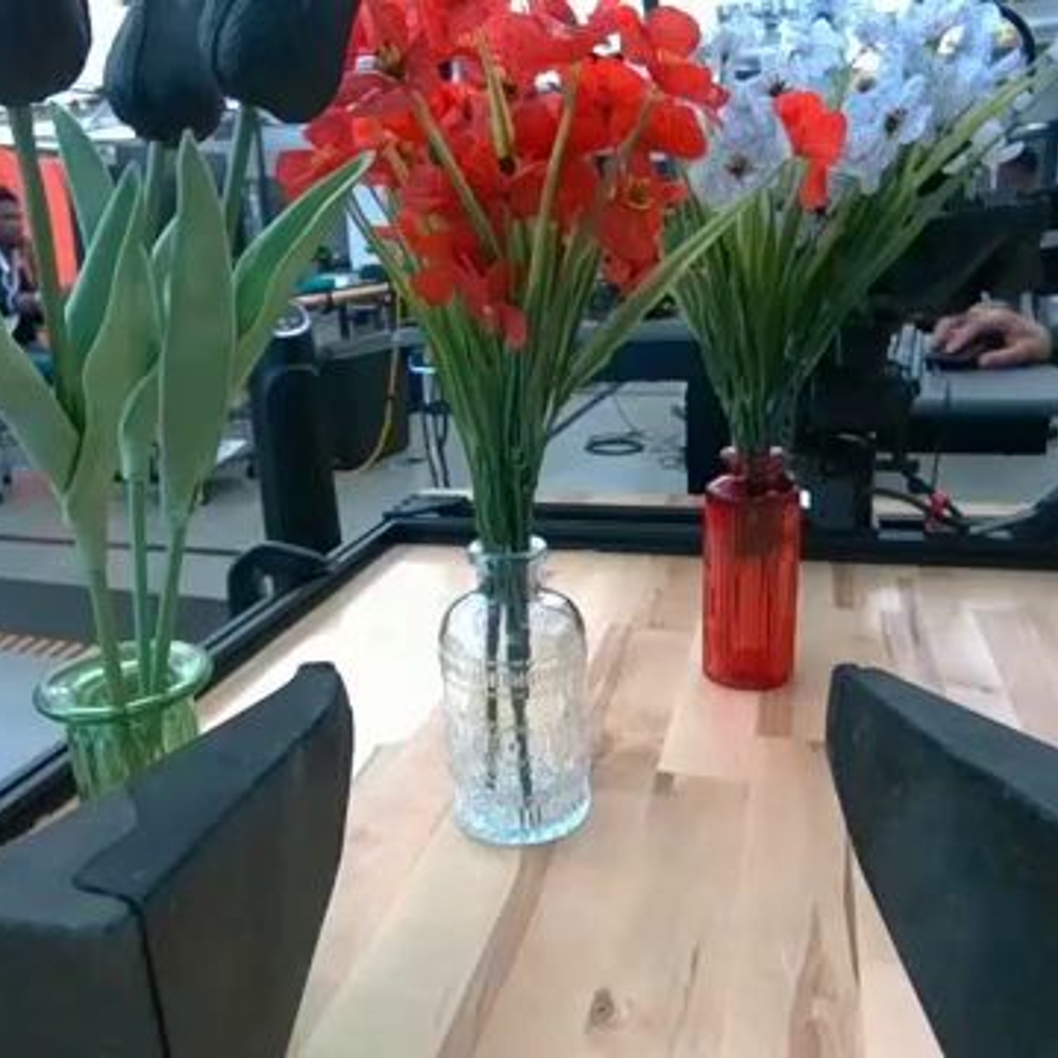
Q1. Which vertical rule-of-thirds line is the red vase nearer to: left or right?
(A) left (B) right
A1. (B)

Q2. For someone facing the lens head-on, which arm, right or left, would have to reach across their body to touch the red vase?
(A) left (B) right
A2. (B)

